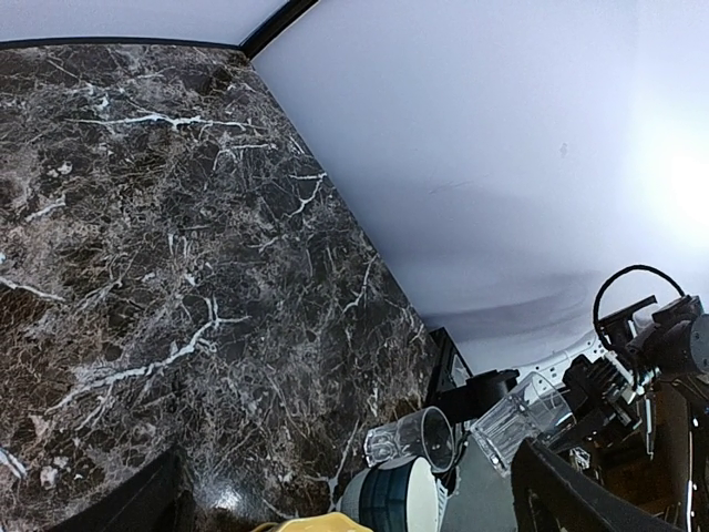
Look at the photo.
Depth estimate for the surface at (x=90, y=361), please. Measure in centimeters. It's roughly 23.7 centimeters from the lens.
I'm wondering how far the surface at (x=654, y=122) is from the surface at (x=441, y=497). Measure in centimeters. About 74.0 centimeters.
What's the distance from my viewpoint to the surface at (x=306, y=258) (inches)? Somewhere near 20.4 inches.
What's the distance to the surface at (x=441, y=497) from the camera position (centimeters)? The depth is 51.6 centimeters.
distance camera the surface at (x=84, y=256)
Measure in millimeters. It's 265 millimeters away.
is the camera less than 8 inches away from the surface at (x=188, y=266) No.
